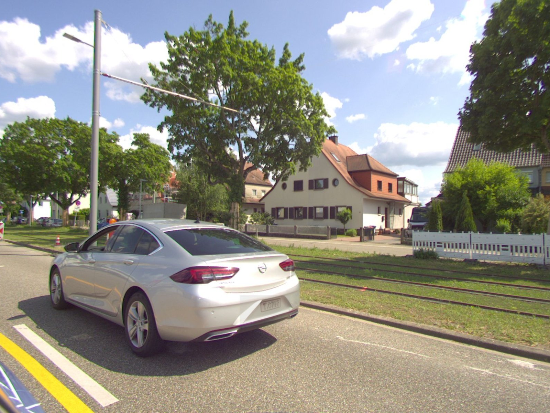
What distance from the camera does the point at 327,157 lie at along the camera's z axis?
1338 inches

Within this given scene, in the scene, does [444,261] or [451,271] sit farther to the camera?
[444,261]

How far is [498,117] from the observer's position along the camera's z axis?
11.4m

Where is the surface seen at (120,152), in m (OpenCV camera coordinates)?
(-14.03, -4.79, 31.30)

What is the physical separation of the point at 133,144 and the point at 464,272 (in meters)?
30.6

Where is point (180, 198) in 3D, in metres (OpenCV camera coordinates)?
(-10.58, -0.84, 38.43)

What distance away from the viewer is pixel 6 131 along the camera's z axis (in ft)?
133

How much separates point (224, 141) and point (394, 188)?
19.8 meters

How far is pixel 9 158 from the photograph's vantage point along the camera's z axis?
42.5 m

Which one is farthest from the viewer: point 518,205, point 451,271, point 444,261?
point 518,205

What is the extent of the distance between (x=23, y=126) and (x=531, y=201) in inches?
1984

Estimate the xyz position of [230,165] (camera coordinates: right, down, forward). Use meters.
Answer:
(-3.24, -2.96, 25.20)

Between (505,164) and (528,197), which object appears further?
(505,164)

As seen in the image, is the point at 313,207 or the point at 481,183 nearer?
the point at 481,183

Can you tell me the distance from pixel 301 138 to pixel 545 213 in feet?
46.0

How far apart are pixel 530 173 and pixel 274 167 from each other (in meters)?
19.7

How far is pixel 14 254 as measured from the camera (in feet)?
48.9

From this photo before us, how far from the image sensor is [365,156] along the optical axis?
3599 centimetres

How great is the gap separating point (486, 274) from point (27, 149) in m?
46.2

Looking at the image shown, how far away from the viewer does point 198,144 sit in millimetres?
24736

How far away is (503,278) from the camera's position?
9.44m

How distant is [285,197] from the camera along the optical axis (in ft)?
123

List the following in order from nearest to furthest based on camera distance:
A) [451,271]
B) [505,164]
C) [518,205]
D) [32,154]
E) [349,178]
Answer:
1. [451,271]
2. [518,205]
3. [505,164]
4. [349,178]
5. [32,154]
